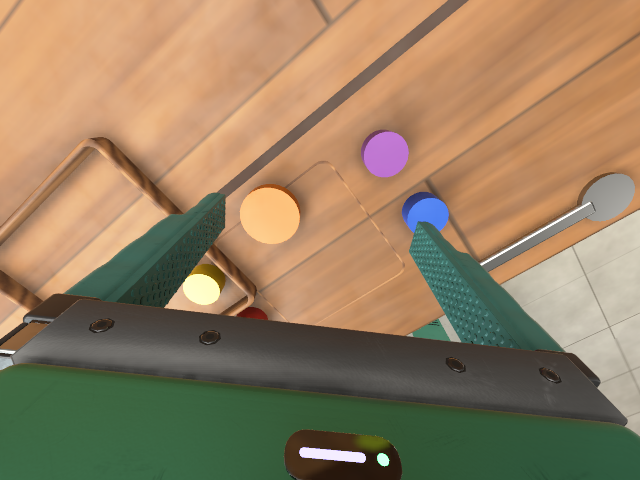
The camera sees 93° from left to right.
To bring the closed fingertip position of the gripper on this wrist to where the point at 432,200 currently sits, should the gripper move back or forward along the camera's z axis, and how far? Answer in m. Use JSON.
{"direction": "forward", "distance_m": 0.024}

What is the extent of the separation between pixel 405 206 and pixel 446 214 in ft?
0.104

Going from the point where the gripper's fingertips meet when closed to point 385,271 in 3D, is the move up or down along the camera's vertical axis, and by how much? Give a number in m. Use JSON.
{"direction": "down", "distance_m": 0.040}

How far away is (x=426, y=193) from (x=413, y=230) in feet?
0.103

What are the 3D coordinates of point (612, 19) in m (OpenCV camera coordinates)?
(0.192, -0.145, 0.200)

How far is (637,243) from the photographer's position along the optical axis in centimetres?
115.0

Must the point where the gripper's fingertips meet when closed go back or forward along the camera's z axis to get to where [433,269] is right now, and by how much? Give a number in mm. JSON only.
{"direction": "back", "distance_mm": 35}

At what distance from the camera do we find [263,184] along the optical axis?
9.67 inches

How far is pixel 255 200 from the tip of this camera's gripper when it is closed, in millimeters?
63

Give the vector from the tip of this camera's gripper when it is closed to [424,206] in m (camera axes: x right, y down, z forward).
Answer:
(0.080, -0.015, 0.026)

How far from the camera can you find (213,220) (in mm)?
180

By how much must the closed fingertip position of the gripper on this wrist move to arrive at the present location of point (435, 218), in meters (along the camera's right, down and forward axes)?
(0.090, -0.006, 0.030)

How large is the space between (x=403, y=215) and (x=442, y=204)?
31 millimetres

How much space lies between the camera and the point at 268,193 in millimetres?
236

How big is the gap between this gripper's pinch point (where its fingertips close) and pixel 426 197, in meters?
0.088

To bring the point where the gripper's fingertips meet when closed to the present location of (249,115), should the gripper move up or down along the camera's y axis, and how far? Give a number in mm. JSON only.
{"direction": "up", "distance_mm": 81}

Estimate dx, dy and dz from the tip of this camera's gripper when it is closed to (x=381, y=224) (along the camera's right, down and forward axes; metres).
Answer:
(0.052, -0.002, 0.052)

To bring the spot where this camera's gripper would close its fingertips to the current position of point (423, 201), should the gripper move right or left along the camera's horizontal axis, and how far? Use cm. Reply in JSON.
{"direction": "right", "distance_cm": 7.9}

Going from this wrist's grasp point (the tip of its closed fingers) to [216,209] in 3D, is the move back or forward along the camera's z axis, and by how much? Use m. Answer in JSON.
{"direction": "back", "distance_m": 0.026}

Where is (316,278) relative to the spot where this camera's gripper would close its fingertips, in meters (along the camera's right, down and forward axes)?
(-0.004, 0.047, 0.074)
